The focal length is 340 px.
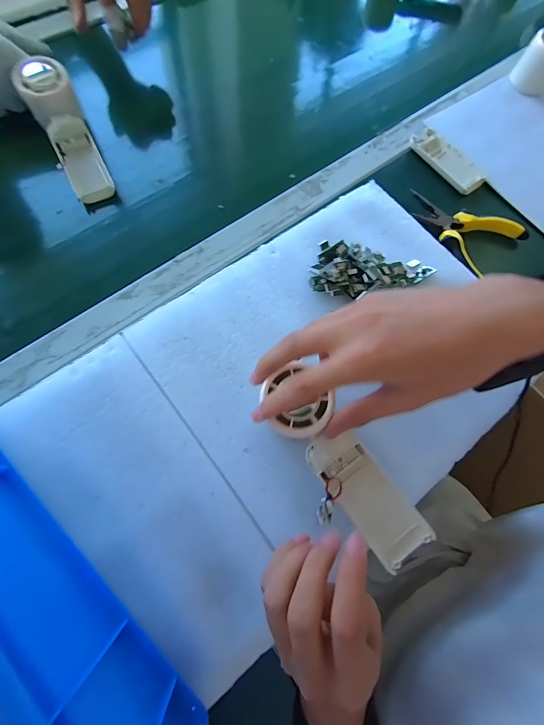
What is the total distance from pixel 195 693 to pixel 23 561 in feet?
0.48

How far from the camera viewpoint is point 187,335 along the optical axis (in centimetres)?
31.1

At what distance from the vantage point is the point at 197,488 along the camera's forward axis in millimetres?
273

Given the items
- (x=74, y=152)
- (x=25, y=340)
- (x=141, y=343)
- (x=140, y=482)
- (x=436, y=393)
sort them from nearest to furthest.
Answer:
(x=436, y=393), (x=140, y=482), (x=141, y=343), (x=25, y=340), (x=74, y=152)

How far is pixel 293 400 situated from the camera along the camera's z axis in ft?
0.70

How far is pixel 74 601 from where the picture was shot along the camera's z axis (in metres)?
0.21

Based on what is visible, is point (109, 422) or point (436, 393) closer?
point (436, 393)

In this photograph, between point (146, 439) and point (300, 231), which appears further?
point (300, 231)

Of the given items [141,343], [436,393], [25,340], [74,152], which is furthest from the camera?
[74,152]

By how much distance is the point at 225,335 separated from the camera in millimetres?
314

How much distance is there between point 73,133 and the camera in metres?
0.40

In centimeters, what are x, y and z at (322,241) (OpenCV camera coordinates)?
(5.3, -12.7, 35.4)

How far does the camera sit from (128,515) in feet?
0.86

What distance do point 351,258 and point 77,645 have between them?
1.161ft

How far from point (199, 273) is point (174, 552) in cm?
26.7

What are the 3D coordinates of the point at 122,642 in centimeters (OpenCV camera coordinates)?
(-9.7, 18.3, 22.0)

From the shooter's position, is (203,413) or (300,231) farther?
(300,231)

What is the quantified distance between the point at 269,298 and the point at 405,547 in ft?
0.78

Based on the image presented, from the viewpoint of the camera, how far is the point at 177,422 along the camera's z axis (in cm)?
28.7

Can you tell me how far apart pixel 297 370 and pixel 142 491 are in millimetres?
158

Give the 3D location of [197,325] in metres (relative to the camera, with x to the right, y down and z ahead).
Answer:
(-0.069, -0.035, 0.314)

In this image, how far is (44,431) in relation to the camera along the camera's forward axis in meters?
0.28

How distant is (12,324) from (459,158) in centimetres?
56.5
